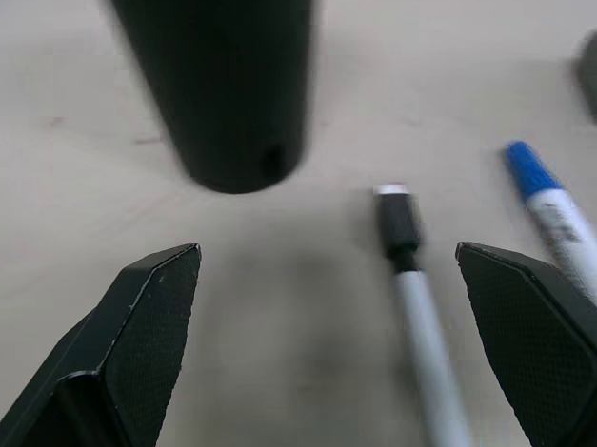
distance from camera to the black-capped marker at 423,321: 11.2 centimeters
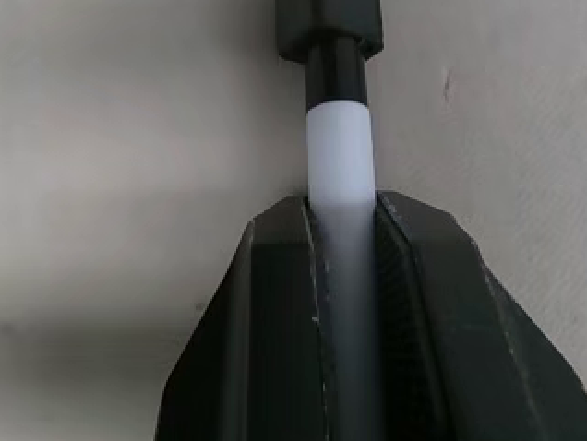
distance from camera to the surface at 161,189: 10.6 centimeters
